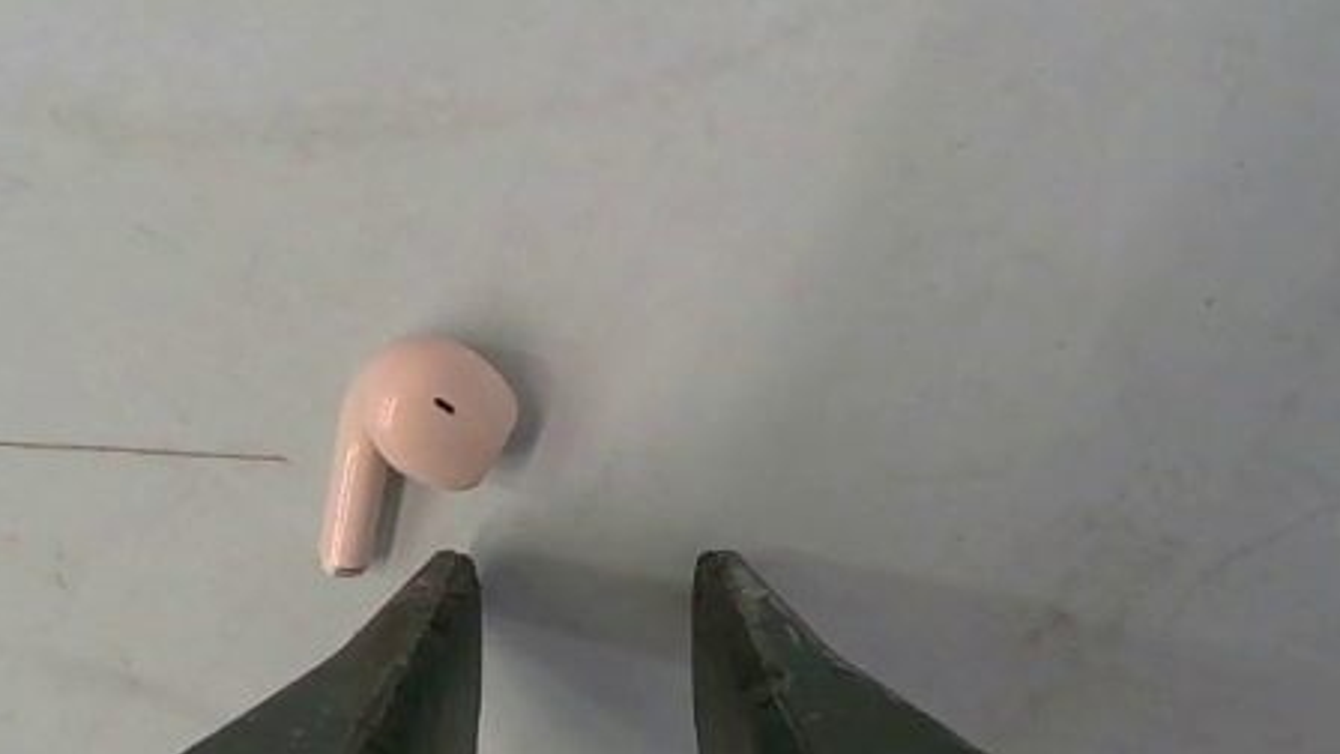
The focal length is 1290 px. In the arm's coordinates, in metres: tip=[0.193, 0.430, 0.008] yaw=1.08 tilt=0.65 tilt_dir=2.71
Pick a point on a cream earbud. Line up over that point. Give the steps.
Cream earbud: pixel (429, 420)
Going straight down, the gripper lands at: (580, 570)
Error right in the image ≈ -0.015 m
Error up in the image ≈ 0.020 m
Image right, in the arm's axes = (cos(yaw), sin(yaw)) = (cos(1.08), sin(1.08)) = (0.471, 0.882)
Image up, in the arm's axes = (-sin(yaw), cos(yaw)) = (-0.882, 0.471)
Move = error right × image right + error up × image up = -0.015 × (0.471, 0.882) + 0.020 × (-0.882, 0.471) = (-0.025, -0.004) m
New position = tip + move = (0.193, 0.430) + (-0.025, -0.004) = (0.168, 0.426) m
Distance to move = √((-0.025)² + (-0.004)²) = 0.025 m
Lined up to begin with (within 0.02 m)? 0.025 ≥ 0.02, so no
